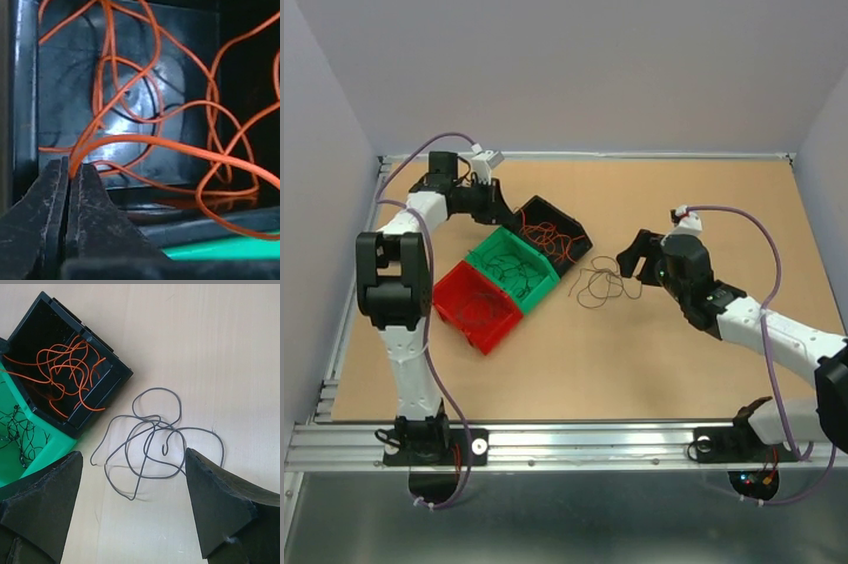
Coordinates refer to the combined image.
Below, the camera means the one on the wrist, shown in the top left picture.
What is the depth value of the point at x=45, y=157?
22.3 cm
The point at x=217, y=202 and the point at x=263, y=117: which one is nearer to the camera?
The point at x=217, y=202
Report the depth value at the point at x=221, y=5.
26.4 cm
